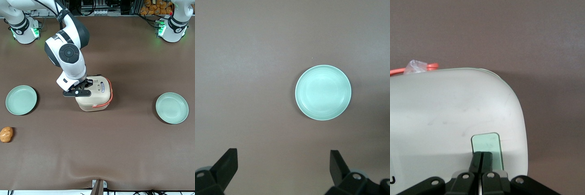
Along the viewing direction, how far away is the pale green button at pixel (486,146)?
A. 0.070 metres B. 0.015 metres C. 0.155 metres D. 0.032 metres
C.
How much extra depth does the spot at pixel (414,4) have over the spot at pixel (493,92)?
A. 0.162 metres B. 0.087 metres
A.
Is the spot at pixel (428,83) more than 0.08 metres from where the picture was taken?
A. No B. Yes
B.
what's the gap in depth from the spot at pixel (526,181) to the spot at pixel (469,81)
A. 0.094 metres B. 0.165 metres C. 0.054 metres D. 0.031 metres
C.
